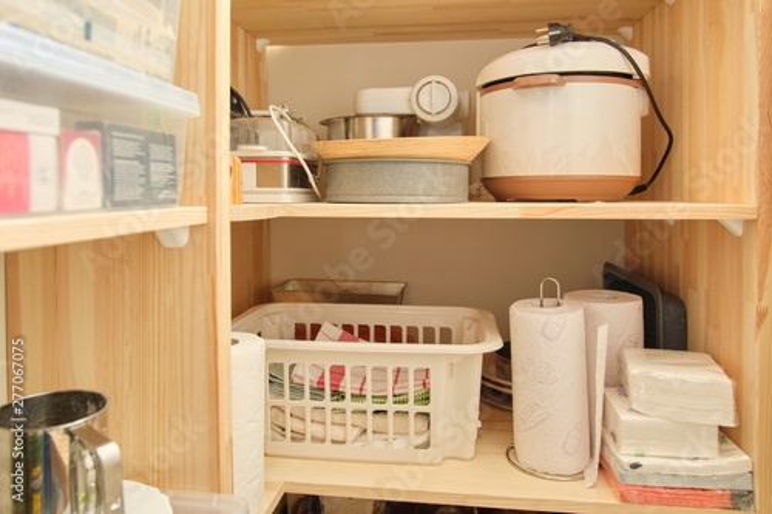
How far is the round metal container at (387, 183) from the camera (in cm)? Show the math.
Edge pixels: (323, 181), (469, 181)
Actual size ≈ 23.4 cm
Size in the image = 469 - 323 = 146 px
Focal length ≈ 610 px
Depth = focal length * actual size / size in the image = 610 * 23.4 / 146 = 97.8 cm
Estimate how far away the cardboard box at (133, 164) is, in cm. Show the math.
Edge pixels: (76, 123), (175, 202)
Actual size ≈ 12.1 cm
Size in the image = sqrt((175 - 76)^2 + (202 - 123)^2) = 127 px
Depth = focal length * actual size / size in the image = 610 * 12.1 / 127 = 58.1 cm
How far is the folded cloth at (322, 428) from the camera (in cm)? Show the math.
Edge pixels: (269, 413), (360, 436)
Actual size ≈ 15.7 cm
Size in the image = sqrt((360 - 269)^2 + (436 - 413)^2) = 94 px
Depth = focal length * actual size / size in the image = 610 * 15.7 / 94 = 101.9 cm
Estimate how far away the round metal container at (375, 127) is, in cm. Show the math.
Edge pixels: (323, 126), (418, 123)
Actual size ≈ 17.8 cm
Size in the image = sqrt((418 - 323)^2 + (126 - 123)^2) = 95 px
Depth = focal length * actual size / size in the image = 610 * 17.8 / 95 = 114.3 cm
